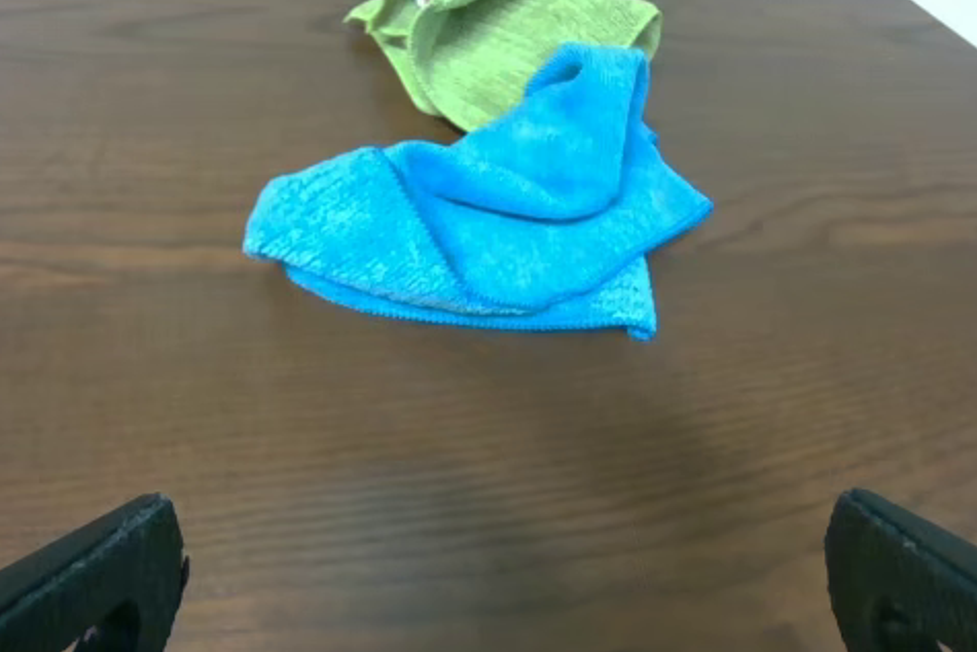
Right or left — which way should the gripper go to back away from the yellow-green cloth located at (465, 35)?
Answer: Right
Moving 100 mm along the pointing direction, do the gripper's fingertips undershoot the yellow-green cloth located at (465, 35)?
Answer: Yes
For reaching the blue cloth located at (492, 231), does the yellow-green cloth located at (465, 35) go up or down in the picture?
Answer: Down
